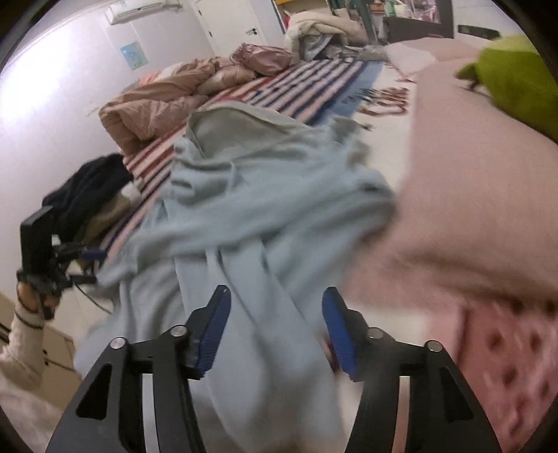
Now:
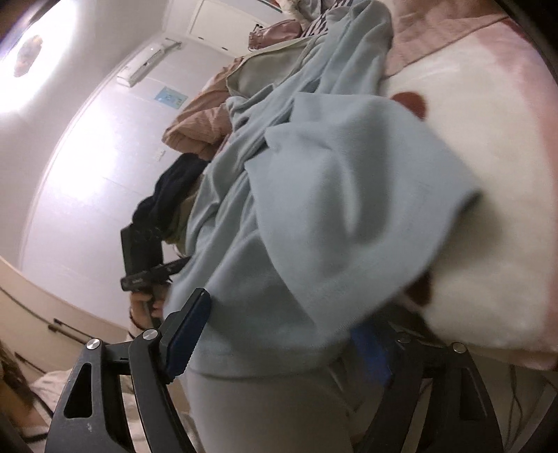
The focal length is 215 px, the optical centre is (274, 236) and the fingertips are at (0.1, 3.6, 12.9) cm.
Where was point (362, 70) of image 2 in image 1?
[331, 271]
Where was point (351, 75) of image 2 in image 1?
[319, 269]
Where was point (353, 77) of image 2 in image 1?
[318, 275]
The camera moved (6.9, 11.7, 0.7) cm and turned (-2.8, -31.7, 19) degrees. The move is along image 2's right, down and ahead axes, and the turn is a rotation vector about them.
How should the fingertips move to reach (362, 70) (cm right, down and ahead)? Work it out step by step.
In image 1: (331, 271)
Lens distortion: too large to triangulate
Depth: about 11.5 cm
Right of the camera: about 6.6 cm
Down from the camera: about -12.5 cm
Offset = (right, down, depth) - fingertips = (6.6, -12.5, 11.5) - (0.1, 3.6, 12.9) = (6.5, -16.1, -1.4) cm
Would the fingertips close on that exact spot? no
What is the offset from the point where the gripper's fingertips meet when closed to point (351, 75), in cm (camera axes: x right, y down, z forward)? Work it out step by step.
In image 1: (319, 269)
Lens distortion: too large to triangulate
Depth: about 12.0 cm
Right of the camera: about 5.8 cm
Down from the camera: about -12.1 cm
Offset = (right, down, depth) - fingertips = (5.8, -12.1, 12.0) - (0.1, 3.6, 12.9) = (5.7, -15.7, -0.9) cm
Would the fingertips close on that exact spot? no
